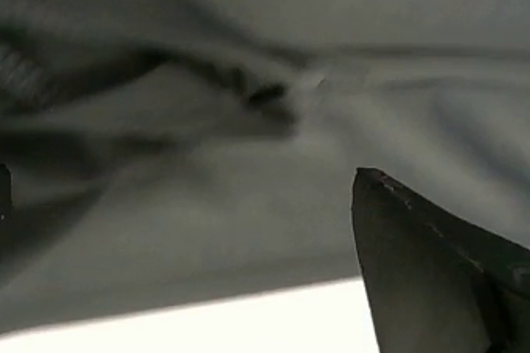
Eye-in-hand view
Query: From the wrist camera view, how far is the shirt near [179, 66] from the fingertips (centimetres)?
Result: 4.3 cm
